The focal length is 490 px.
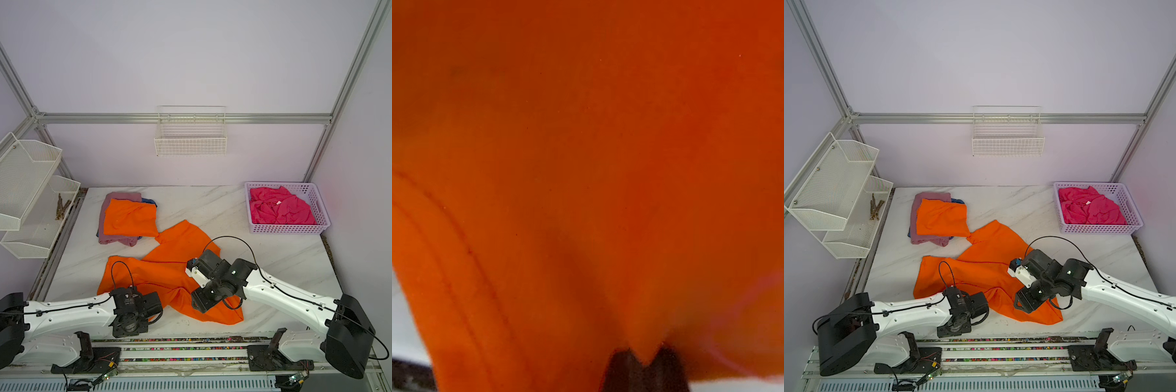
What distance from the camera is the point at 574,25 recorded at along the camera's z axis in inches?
2.79

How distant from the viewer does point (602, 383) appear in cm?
9.7

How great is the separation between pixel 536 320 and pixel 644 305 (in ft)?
0.07

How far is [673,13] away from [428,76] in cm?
4.0

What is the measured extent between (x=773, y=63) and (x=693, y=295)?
0.04 m

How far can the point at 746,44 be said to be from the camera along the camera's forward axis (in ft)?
0.21

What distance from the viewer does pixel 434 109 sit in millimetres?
83

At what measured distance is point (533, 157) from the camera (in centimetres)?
8.3

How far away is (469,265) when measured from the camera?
0.313 feet

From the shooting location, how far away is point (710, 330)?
0.300ft

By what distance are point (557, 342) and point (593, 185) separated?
0.03 m

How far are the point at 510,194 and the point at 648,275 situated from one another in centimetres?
2.7

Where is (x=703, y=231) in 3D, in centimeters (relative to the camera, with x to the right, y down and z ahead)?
(1.9, 0.5, 8.1)

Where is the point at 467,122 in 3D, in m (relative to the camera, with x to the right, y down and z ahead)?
(-0.019, -0.012, 0.083)

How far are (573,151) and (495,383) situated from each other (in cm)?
4.6

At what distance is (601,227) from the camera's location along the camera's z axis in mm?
87

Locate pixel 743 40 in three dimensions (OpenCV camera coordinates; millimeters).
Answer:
(22, -21, 65)

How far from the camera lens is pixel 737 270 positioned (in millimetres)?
84
